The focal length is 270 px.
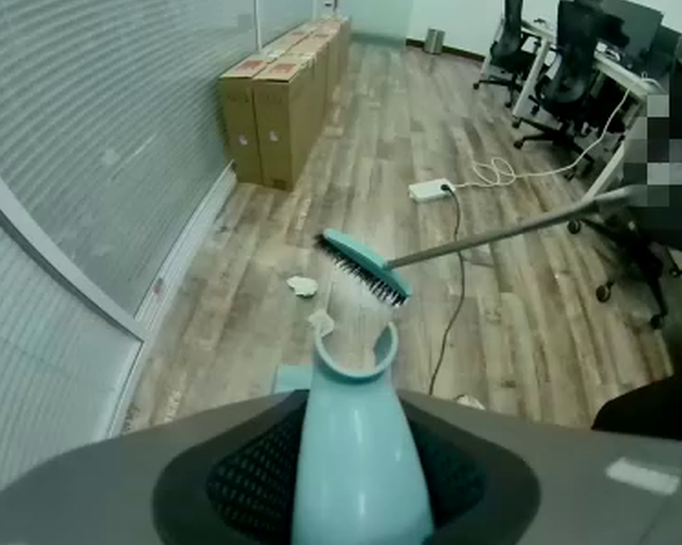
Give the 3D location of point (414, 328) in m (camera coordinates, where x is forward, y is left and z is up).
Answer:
(0.815, -0.220, -0.170)

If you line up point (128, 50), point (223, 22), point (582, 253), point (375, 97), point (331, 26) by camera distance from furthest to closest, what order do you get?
point (375, 97), point (331, 26), point (582, 253), point (223, 22), point (128, 50)

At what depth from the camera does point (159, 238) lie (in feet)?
2.423

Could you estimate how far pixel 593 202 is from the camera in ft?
0.814

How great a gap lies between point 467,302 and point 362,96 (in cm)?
166.5

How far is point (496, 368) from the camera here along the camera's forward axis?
75.9 centimetres

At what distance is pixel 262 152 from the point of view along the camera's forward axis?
38.47 inches

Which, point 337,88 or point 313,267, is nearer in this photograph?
point 313,267

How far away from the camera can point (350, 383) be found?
3.61 inches

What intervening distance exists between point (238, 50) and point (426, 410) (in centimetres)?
127.8

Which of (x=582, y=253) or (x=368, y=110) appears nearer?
(x=582, y=253)

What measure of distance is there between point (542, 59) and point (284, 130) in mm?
2166

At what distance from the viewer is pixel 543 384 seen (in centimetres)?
73.3

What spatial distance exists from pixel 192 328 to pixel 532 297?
116.0 cm

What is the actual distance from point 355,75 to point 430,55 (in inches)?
62.69

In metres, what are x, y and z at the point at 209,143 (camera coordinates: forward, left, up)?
(0.890, 0.483, 0.468)

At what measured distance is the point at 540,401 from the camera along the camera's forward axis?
2.313 feet

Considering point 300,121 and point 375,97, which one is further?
point 375,97

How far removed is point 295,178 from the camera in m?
1.100

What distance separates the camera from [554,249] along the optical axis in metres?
1.064

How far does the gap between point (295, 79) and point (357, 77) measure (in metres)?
1.617

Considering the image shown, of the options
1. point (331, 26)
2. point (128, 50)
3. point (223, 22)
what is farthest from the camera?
point (331, 26)

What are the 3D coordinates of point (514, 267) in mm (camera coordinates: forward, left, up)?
(982, -681, 11)
